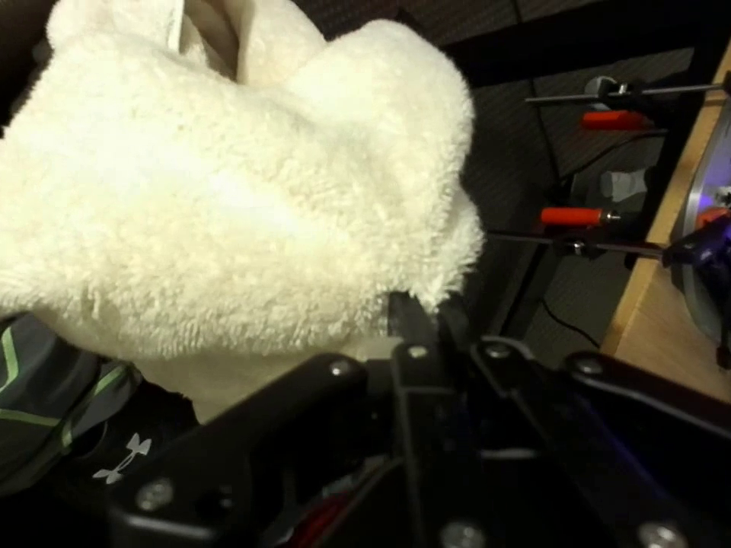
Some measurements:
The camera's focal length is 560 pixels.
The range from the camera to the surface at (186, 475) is 87 mm.
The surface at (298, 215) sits 156 mm from the camera.
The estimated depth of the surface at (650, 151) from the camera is 1931 mm.
